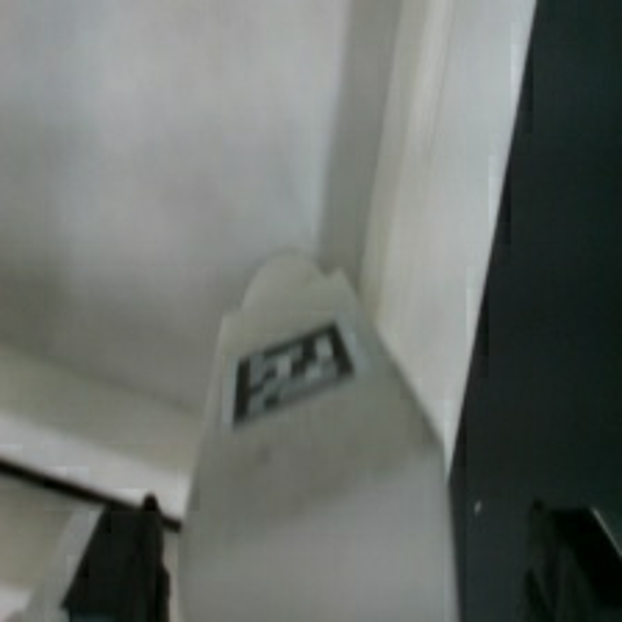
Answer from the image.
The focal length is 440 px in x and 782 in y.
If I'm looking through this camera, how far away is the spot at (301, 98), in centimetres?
13.3 cm
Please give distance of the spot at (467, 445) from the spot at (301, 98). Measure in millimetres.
88 mm
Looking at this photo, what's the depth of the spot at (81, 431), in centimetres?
12.2 cm
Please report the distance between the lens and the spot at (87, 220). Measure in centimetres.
12.9 cm
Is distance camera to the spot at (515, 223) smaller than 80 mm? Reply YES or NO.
NO
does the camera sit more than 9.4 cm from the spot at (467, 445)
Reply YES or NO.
YES
